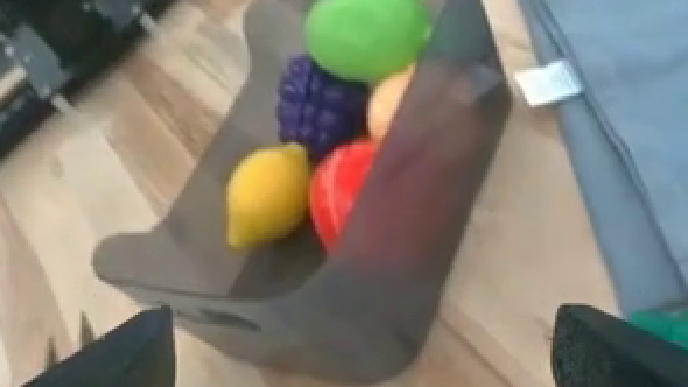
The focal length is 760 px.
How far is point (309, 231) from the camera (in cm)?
40.0
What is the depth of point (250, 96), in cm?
42.0
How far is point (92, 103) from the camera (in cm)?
66.3
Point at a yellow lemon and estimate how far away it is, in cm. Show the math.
Pixel: (274, 173)
Endpoints: (268, 148), (268, 241)
Apparent span = 241 - 148 = 93 px
Physical span: about 4.8 cm
Distance from the camera = focal length * physical span / apparent span = 760 * 4.8 / 93 = 39.2 cm
